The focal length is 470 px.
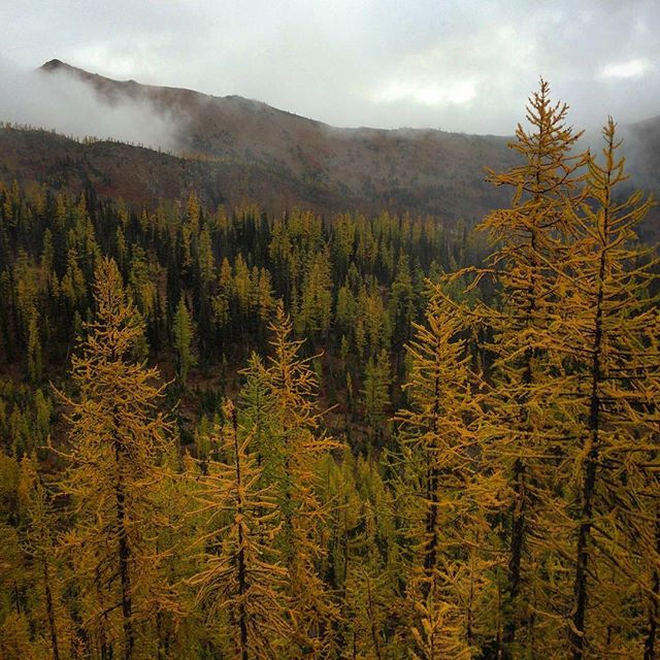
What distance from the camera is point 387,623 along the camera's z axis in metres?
32.6

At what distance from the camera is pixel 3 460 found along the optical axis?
56625 millimetres

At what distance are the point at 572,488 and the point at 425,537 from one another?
603 cm

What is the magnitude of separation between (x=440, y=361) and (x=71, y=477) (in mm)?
11250

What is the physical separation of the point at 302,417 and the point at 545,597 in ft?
32.9

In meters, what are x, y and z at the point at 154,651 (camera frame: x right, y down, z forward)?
(-6.91, 12.62, 18.34)

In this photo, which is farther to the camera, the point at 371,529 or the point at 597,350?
the point at 371,529

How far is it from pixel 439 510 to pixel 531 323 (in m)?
6.08

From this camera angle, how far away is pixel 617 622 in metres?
8.09

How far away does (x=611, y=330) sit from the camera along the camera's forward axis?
698cm

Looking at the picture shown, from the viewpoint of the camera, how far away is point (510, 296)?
9961mm

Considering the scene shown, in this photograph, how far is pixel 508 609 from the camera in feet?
34.7

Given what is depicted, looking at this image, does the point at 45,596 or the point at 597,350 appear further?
the point at 45,596

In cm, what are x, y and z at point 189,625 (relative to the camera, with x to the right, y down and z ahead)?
(-695, 1459, 2305)

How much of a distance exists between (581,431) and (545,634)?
1875cm

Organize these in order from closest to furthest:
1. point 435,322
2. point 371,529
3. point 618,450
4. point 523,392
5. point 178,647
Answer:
1. point 618,450
2. point 523,392
3. point 435,322
4. point 178,647
5. point 371,529

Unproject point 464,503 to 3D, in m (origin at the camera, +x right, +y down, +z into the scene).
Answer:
(2.87, 3.71, 9.97)

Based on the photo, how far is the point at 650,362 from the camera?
22.6 ft

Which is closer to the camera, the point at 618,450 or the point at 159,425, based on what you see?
the point at 618,450

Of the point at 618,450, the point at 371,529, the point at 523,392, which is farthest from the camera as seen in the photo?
the point at 371,529

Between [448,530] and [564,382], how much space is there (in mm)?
7301

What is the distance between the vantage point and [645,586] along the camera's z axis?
21.4 feet

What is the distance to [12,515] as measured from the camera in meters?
56.7
